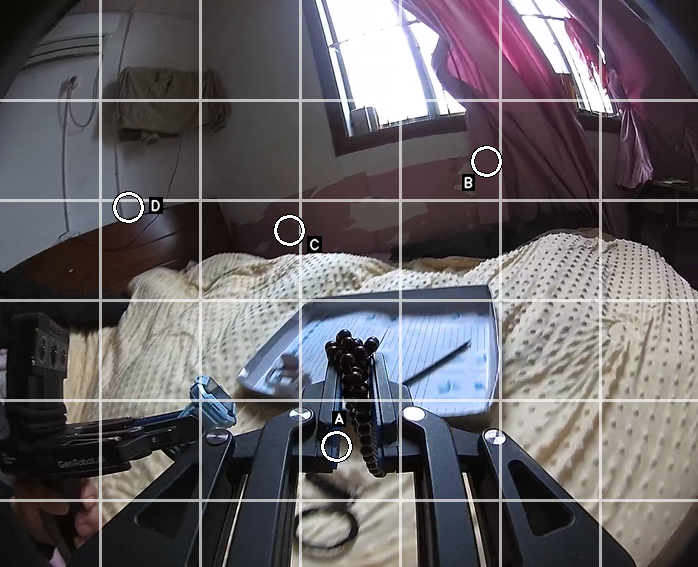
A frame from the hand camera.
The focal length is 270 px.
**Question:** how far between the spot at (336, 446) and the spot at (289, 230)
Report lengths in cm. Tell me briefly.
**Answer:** Around 148.8cm, point to point.

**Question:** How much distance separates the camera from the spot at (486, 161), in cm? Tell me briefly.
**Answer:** 89.2cm, roughly.

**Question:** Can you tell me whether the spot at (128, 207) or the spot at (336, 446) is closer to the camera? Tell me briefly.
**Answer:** I'd say the spot at (336, 446).

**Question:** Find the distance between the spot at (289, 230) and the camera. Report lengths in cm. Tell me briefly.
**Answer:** The depth is 146.5cm.

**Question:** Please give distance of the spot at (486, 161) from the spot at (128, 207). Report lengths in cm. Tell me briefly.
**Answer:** 173.9cm

